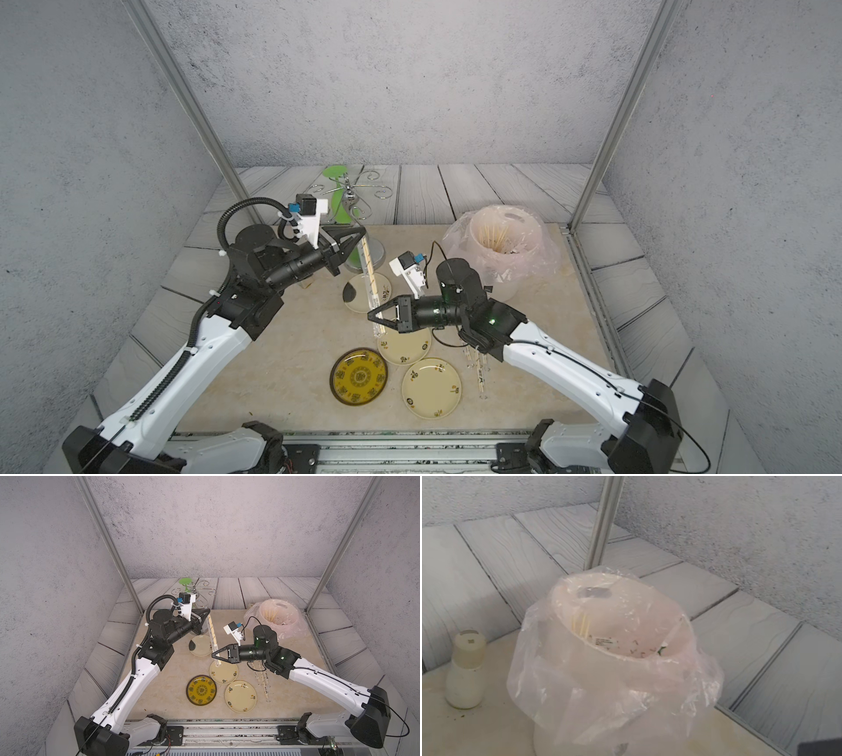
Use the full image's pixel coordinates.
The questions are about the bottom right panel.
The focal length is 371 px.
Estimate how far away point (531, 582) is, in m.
0.803
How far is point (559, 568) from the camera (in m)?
0.857
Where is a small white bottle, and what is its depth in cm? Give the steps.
Location: (466, 671)
Opposite edges: (463, 709), (467, 630)
Size in the image = sqrt((467 - 463)**2 + (709 - 630)**2) = 79 px
Physical size ~ 12.1 cm
Distance from the camera = focal length * physical size / size in the image = 371 * 12.1 / 79 = 56.8 cm
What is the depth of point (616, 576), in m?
0.567
